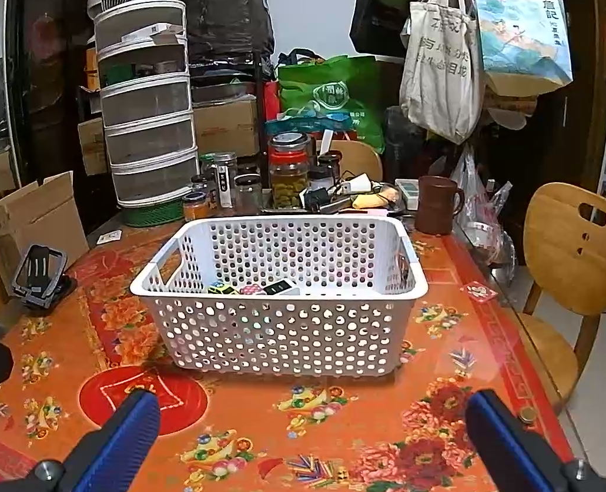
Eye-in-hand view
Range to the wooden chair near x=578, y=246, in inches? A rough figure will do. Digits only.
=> 33
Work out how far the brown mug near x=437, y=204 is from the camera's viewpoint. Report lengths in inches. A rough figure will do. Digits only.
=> 29
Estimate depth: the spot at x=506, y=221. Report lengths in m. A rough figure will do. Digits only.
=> 1.13
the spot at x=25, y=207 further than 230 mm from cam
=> Yep.
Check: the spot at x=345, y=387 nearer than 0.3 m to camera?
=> Nope.
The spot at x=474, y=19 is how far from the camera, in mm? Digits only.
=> 754
